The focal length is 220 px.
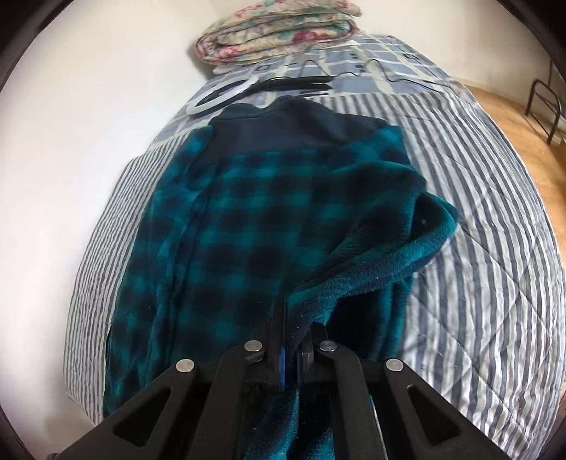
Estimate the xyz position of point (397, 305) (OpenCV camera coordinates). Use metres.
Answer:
(0.098, 0.053, 0.165)

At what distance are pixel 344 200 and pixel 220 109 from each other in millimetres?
495

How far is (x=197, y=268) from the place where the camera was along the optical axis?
0.816 ft

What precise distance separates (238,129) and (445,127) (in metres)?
0.38

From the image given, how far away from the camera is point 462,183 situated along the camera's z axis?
0.687 feet

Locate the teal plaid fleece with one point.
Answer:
(269, 212)

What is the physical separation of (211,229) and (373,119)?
0.30 metres

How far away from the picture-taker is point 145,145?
655mm

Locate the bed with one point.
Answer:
(495, 283)

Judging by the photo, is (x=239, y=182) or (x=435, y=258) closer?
(x=435, y=258)

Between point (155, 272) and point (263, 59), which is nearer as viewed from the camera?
point (155, 272)

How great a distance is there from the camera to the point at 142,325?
22.3cm

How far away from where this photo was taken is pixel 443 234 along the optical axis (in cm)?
11.7

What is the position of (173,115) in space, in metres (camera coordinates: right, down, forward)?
(-0.473, -0.554, 0.752)

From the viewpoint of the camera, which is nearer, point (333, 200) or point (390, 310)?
point (390, 310)

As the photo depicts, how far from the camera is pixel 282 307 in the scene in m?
0.10

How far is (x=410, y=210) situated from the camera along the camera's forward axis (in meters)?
0.14

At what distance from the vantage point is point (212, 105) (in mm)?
509

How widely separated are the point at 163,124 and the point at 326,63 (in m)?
0.67
